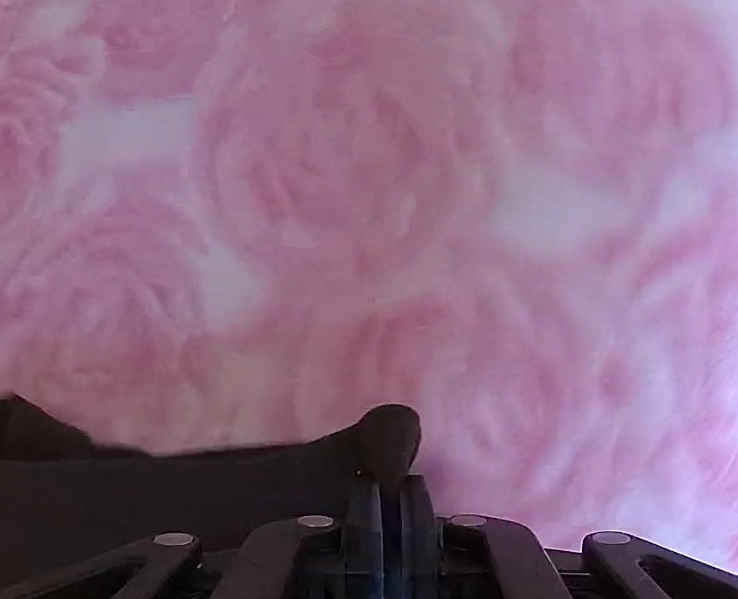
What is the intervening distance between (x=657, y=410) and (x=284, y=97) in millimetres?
209

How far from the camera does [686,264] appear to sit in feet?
0.71

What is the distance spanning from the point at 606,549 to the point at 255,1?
12.93 inches

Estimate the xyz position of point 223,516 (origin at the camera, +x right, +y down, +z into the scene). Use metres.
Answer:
(-0.043, 0.063, 0.177)

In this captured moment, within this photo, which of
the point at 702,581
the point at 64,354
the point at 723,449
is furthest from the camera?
the point at 64,354

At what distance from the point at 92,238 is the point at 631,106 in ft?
0.81

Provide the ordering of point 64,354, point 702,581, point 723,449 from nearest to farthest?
point 702,581 < point 723,449 < point 64,354

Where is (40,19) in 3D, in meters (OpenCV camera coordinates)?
(-0.226, -0.196, 0.375)

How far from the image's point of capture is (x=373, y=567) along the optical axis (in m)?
0.10

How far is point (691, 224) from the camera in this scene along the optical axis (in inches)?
8.78

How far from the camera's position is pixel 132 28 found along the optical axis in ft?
1.12

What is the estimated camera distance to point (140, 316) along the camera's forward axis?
259 mm

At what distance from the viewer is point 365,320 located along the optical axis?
23.9 cm

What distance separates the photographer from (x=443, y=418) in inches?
8.52

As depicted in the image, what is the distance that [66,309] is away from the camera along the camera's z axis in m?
0.27

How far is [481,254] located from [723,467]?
11.7cm

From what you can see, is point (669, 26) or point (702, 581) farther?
point (669, 26)

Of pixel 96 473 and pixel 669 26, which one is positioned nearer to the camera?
pixel 96 473

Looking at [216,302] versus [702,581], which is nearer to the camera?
[702,581]

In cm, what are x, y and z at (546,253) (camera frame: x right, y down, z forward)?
(6.6, -1.7, 23.3)

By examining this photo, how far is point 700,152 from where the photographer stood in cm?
23.3

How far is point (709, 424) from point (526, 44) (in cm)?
18.3

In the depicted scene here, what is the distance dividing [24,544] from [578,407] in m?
0.19
